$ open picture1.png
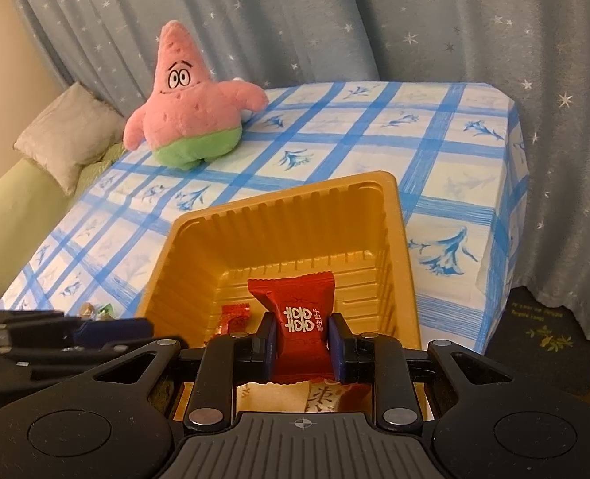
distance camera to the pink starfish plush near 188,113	45 cm
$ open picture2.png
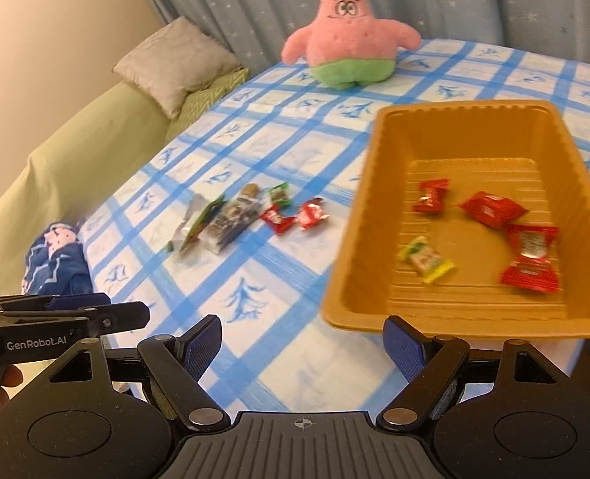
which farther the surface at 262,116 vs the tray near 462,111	the surface at 262,116
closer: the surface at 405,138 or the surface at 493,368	the surface at 493,368
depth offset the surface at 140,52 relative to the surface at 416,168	83 cm
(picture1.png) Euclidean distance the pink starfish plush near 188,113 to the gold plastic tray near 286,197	27 cm
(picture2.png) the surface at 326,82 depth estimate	57 cm
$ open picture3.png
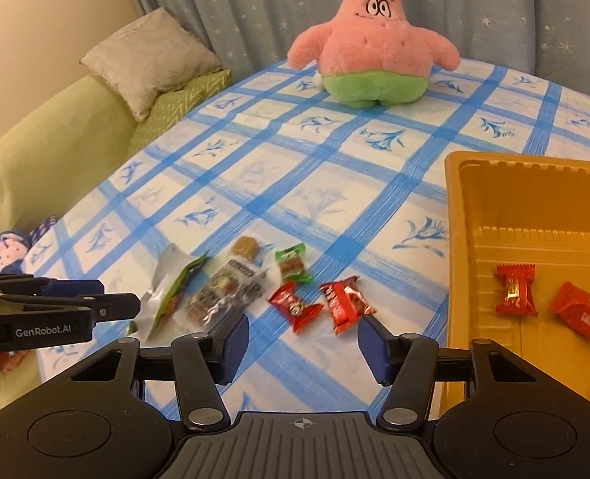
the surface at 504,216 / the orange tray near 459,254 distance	11 cm
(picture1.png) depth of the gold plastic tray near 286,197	29 cm
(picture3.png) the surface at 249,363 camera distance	25 cm
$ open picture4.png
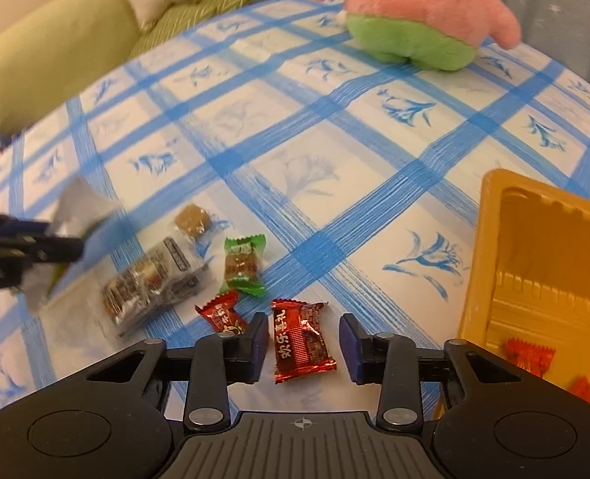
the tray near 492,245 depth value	14 cm
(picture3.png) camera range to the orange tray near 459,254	19 cm
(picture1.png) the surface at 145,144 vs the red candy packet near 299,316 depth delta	62 cm
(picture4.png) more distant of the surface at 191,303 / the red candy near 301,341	the surface at 191,303
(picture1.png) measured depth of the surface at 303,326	13 cm
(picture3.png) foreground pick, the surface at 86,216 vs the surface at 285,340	the surface at 285,340
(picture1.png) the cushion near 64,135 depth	111 cm
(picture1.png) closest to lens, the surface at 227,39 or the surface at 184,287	the surface at 184,287
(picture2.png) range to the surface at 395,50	51 cm
